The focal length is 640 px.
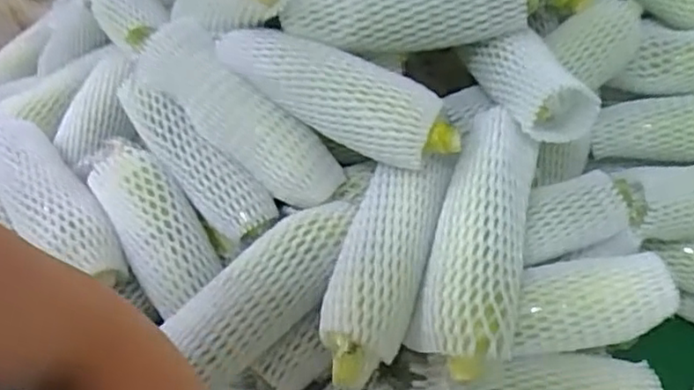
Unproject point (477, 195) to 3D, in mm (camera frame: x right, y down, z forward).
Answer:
(99, 0, 482)

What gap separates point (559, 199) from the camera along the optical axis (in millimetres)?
547

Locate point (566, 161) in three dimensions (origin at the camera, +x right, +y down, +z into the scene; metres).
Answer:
(0.225, -0.034, 0.645)

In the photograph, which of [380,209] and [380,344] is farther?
[380,209]

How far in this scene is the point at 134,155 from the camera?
1.957 ft

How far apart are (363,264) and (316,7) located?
220 millimetres

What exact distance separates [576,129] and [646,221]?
0.116 metres

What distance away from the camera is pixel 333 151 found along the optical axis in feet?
1.942

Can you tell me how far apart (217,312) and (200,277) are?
0.073 metres

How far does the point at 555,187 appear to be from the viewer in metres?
0.558

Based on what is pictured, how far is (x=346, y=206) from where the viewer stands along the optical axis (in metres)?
0.563

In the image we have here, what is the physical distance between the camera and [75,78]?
0.747 meters

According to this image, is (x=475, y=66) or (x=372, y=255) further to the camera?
(x=475, y=66)

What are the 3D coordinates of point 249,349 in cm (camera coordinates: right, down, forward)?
(-7.4, 11.8, 49.0)

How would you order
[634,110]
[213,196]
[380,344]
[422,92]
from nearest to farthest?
[380,344], [422,92], [213,196], [634,110]

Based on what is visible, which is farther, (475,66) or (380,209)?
(475,66)

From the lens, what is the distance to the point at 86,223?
0.561 meters

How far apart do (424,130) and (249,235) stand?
0.183m

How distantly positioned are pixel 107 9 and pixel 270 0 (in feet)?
0.976

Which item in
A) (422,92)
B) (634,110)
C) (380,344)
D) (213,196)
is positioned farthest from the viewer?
(634,110)

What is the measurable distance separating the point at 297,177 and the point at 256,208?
4.5 cm

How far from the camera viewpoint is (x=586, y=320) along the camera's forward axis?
0.502 m

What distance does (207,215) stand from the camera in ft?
1.902
